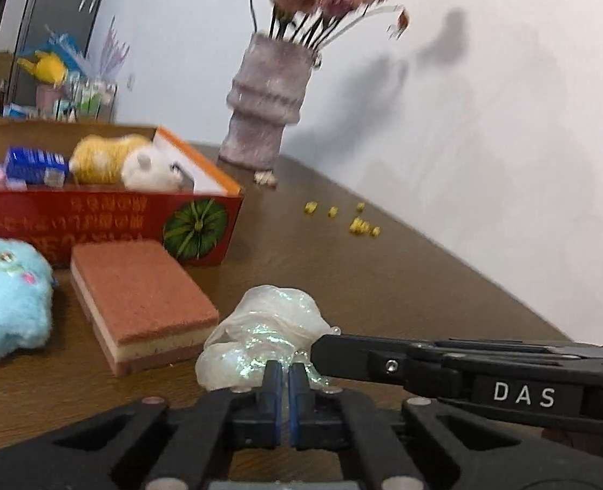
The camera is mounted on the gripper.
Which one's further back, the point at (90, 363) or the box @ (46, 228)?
the box @ (46, 228)
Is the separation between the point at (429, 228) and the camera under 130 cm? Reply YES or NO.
YES
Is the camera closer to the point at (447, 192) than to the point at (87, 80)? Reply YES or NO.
YES
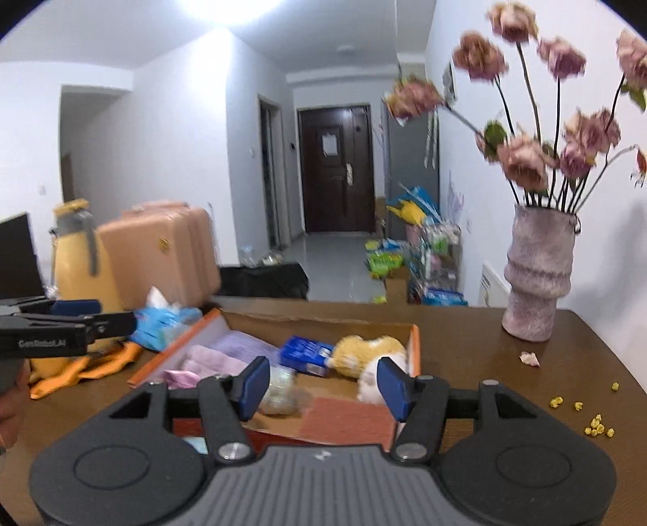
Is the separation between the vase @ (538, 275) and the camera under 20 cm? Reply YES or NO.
NO
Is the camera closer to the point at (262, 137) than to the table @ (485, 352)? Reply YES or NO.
NO
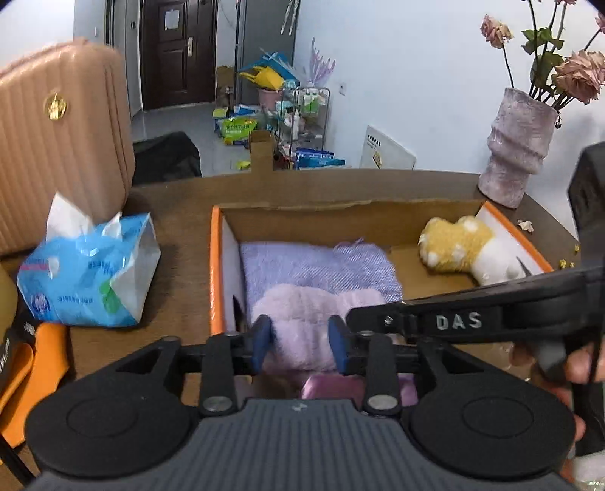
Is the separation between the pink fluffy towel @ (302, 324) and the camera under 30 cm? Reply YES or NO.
YES
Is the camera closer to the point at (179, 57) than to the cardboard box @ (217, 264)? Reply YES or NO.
NO
